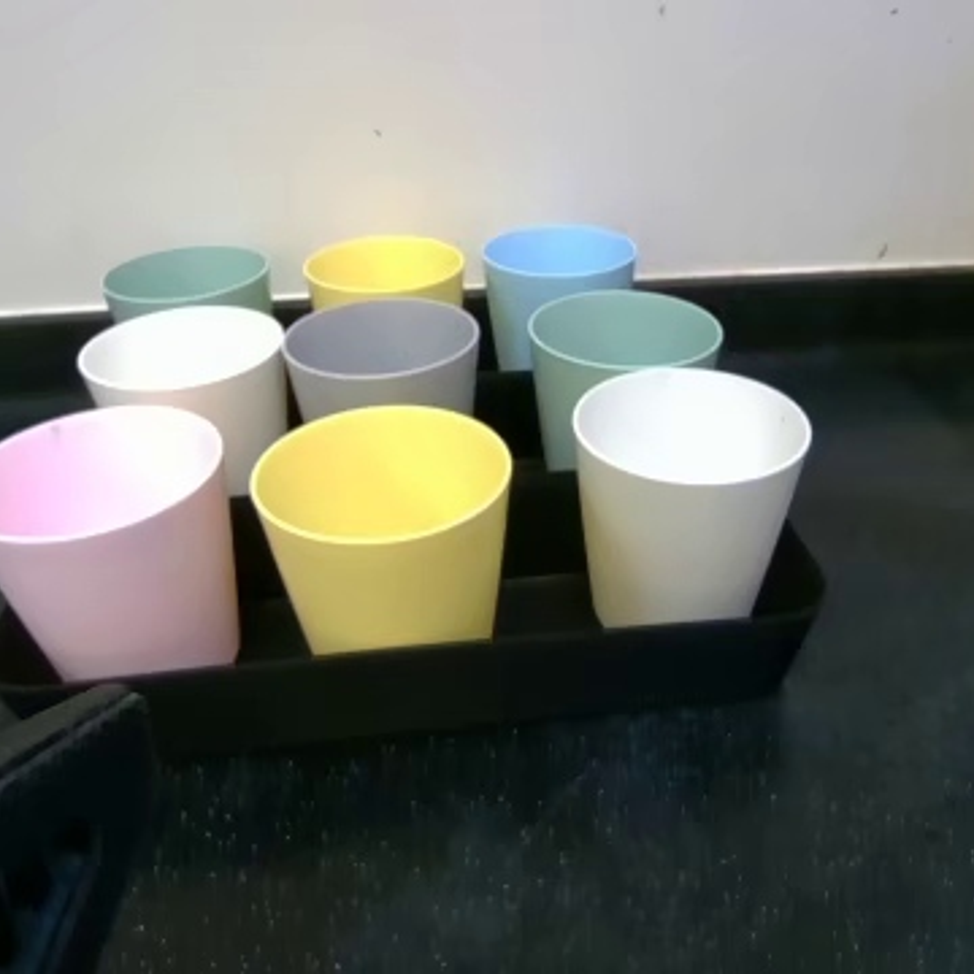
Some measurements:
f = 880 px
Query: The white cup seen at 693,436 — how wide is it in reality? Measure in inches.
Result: 2.5
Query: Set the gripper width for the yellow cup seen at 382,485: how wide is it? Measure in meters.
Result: 0.066
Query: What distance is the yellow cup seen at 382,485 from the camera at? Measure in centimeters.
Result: 30.0
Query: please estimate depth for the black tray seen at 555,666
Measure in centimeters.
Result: 27.0
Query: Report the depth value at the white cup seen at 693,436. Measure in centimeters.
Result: 30.6
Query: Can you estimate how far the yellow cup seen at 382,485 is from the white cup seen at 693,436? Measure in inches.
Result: 4.3
